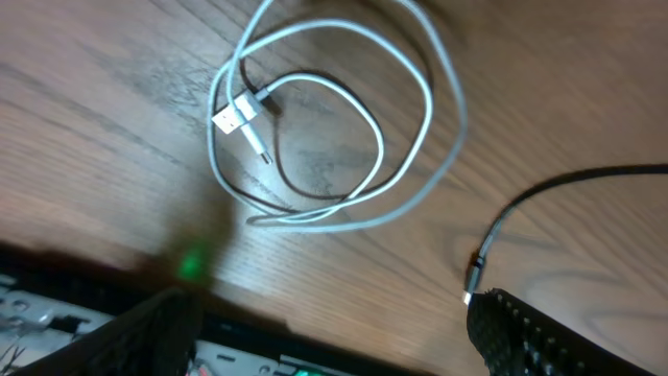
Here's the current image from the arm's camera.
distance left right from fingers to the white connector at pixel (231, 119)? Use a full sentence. In the left-right direction, the white connector at pixel (231, 119) is displaced from the claw by 6 centimeters to the left.
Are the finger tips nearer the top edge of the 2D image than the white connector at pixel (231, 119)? No.
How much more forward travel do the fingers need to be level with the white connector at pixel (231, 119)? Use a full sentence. Counting only the direction the gripper points, the white connector at pixel (231, 119) is ahead of the jaw tips by 11 centimeters.
